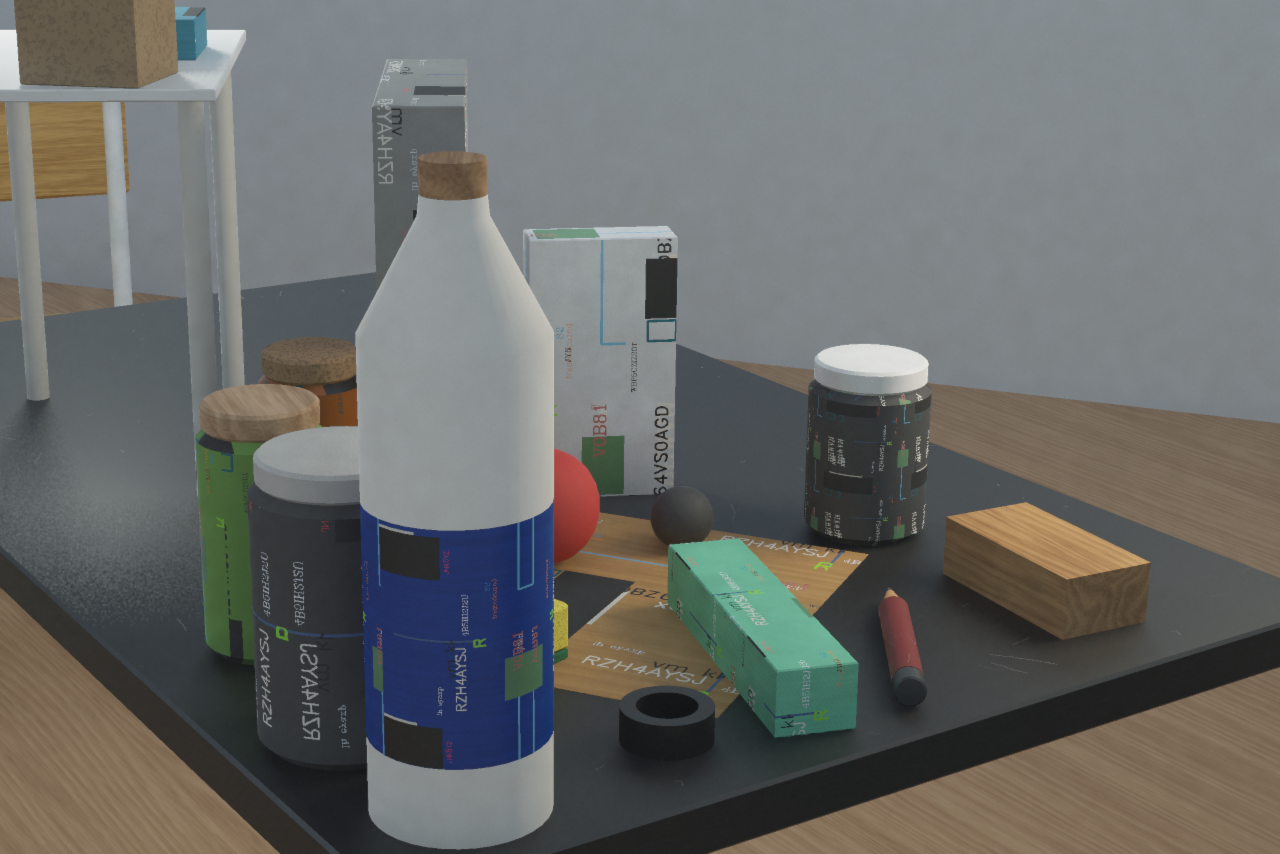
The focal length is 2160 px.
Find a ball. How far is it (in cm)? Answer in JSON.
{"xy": [681, 516], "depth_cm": 133.8}
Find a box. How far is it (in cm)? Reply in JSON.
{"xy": [763, 638], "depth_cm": 112.8}
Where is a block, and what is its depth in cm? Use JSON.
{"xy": [1046, 570], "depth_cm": 123.4}
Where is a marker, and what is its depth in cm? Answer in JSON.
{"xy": [901, 650], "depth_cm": 116.8}
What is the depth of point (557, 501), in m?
1.292
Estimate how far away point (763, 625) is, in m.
1.145
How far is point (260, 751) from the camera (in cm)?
107.9
